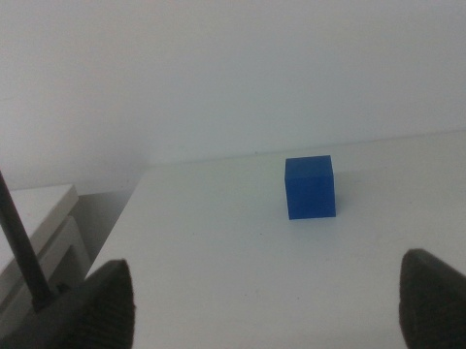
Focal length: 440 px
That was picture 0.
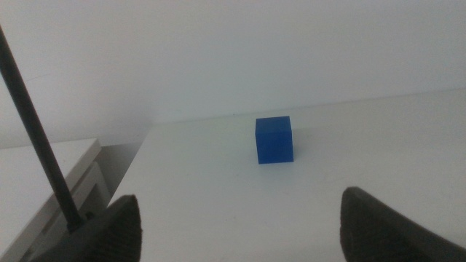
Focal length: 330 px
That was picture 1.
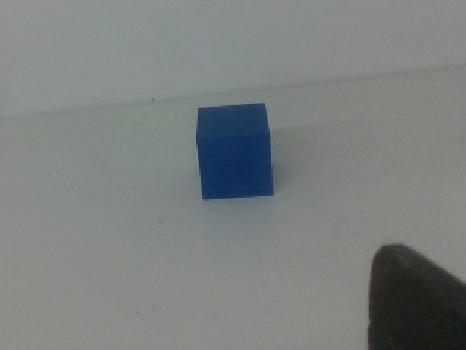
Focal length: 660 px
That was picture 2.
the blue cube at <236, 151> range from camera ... 45.5 centimetres.
